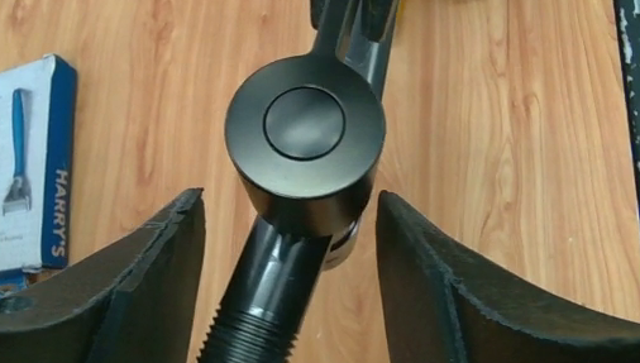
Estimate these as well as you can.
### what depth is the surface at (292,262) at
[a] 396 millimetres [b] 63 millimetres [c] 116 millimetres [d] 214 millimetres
c

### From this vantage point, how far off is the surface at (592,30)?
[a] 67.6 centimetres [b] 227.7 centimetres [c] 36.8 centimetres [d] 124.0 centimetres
c

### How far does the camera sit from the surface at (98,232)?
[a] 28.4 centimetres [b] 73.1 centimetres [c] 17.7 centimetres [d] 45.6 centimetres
d

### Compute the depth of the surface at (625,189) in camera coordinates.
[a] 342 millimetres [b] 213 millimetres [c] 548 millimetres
a

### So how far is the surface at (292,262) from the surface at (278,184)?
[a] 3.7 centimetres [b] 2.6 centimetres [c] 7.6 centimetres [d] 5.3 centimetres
b

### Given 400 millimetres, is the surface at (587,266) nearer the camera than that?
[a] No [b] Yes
b

